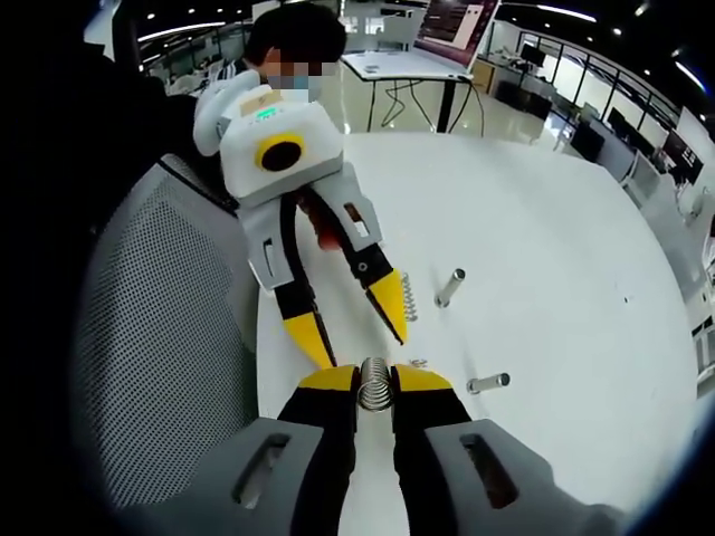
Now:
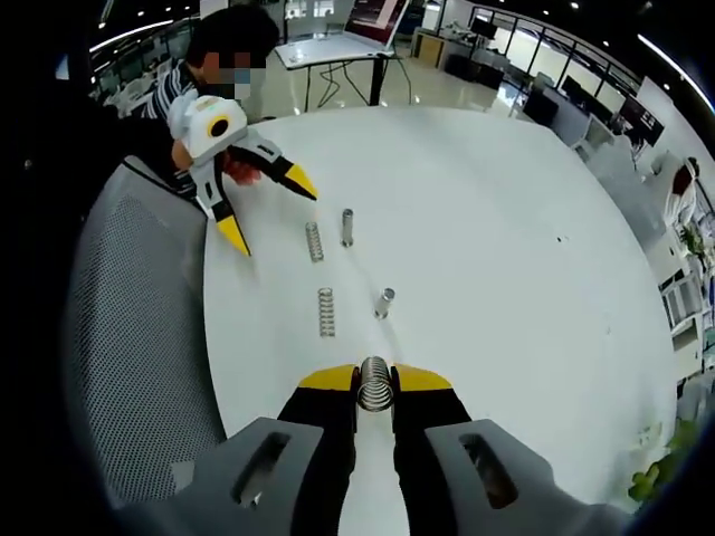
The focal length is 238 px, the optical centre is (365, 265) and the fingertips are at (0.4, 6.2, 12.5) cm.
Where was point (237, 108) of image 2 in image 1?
[323, 120]
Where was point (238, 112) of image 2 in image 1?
[325, 127]
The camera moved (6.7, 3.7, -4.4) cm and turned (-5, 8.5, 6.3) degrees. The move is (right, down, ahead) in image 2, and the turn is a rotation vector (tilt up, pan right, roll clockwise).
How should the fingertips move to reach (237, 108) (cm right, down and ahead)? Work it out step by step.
Same point in image 1: (323, 120)
Lens distortion: too large to triangulate
Depth: about 17.8 cm
Right of the camera: about -13.2 cm
Down from the camera: about -16.1 cm
Offset = (right, down, depth) - fingertips = (-13.2, -16.1, 17.8) - (0.4, 6.2, 12.5) = (-13.6, -22.3, 5.3) cm
Is that point where the fingertips would close? no
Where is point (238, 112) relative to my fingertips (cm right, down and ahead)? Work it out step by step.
Same point in image 1: (325, 127)
Lens distortion: too large to triangulate
Depth: about 18.1 cm
Right of the camera: about -13.2 cm
Down from the camera: about -15.8 cm
Offset = (right, down, depth) - fingertips = (-13.2, -15.8, 18.1) - (0.4, 6.2, 12.5) = (-13.6, -22.0, 5.6) cm
Is that point where the fingertips would close? no
